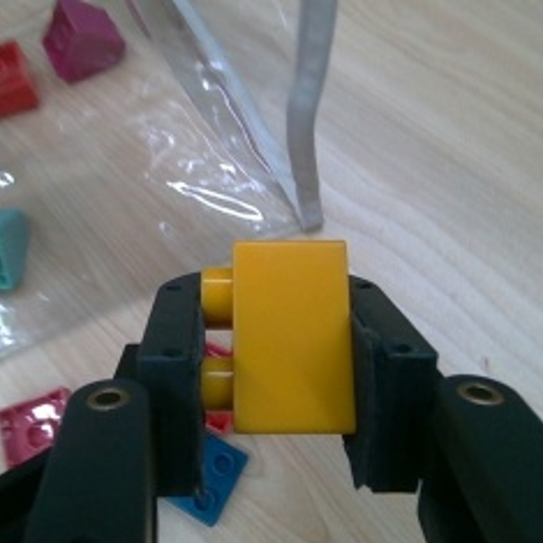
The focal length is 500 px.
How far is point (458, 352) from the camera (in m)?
0.221
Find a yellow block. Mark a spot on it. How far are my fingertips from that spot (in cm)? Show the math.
Where the fingertips would meet: at (263, 306), depth ≈ 11.2 cm
Yellow block: at (289, 310), depth ≈ 9.1 cm
Forward = object depth − fingertip depth = 9.1 − 11.2 = -2.1 cm
Right of the fingertips ≈ 0.3 cm
Down from the fingertips ≈ 0.0 cm
Straight-line distance = √(forward² + right² + down²) = √((-2.1)² + 0.3² + 0.0²) = 2.1 cm
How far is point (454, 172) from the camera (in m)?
0.250
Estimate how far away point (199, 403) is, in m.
0.081
